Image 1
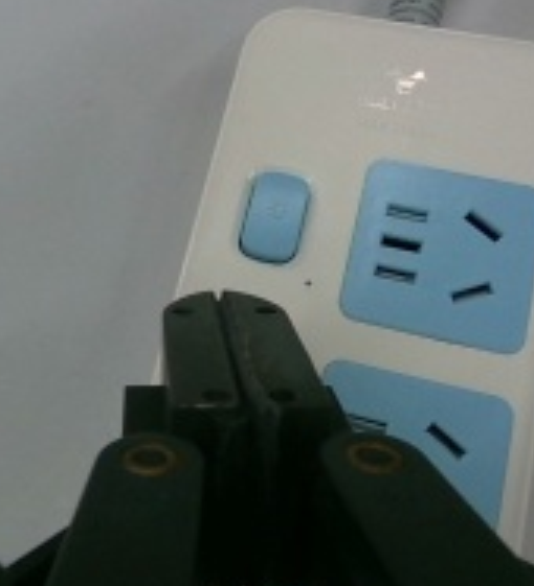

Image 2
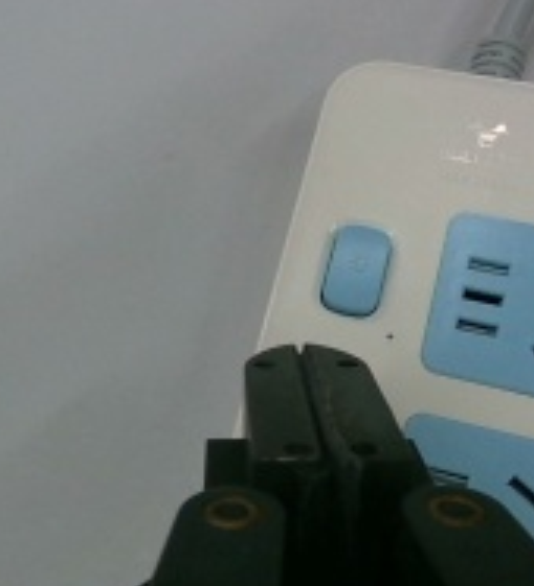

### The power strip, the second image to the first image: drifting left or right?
left

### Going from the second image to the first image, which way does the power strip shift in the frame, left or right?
left

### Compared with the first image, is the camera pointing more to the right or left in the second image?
left

